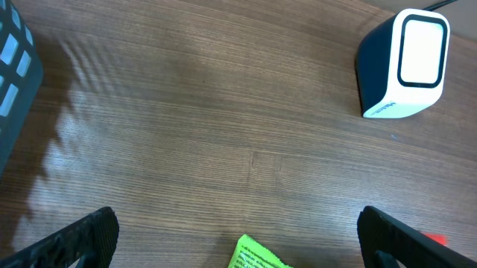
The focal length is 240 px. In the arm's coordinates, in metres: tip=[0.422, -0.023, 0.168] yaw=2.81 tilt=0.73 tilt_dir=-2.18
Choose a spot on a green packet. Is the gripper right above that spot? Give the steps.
Green packet: at (252, 256)
Spot straight below the gripper: (198, 203)
Error right in the image ≈ 0.057 m
Error up in the image ≈ -0.054 m
Image right, in the arm's axes = (cos(yaw), sin(yaw)) = (cos(2.81), sin(2.81)) = (-0.946, 0.326)
Image up, in the arm's axes = (-sin(yaw), cos(yaw)) = (-0.326, -0.946)
Move = error right · image right + error up · image up = 0.057 · (-0.946, 0.326) + (-0.054) · (-0.326, -0.946) = (-0.036, 0.070) m
Goal = tip + move = (0.422, -0.023) + (-0.036, 0.070) = (0.386, 0.047) m
Length of the move = √((-0.036)² + 0.070²) = 0.079 m
Lined up (within 0.02 m)? 0.079 ≥ 0.02, so no
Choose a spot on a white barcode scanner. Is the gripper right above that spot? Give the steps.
White barcode scanner: at (401, 56)
Spot straight below the gripper: (198, 203)
Error right in the image ≈ 0.228 m
Error up in the image ≈ 0.174 m
Image right, in the arm's axes = (cos(yaw), sin(yaw)) = (cos(2.81), sin(2.81)) = (-0.946, 0.326)
Image up, in the arm's axes = (-sin(yaw), cos(yaw)) = (-0.326, -0.946)
Move = error right · image right + error up · image up = 0.228 · (-0.946, 0.326) + 0.174 · (-0.326, -0.946) = (-0.272, -0.090) m
Goal = tip + move = (0.422, -0.023) + (-0.272, -0.090) = (0.150, -0.113) m
Length of the move = √((-0.272)² + (-0.090)²) = 0.287 m
Lined up (within 0.02 m)? 0.287 ≥ 0.02, so no
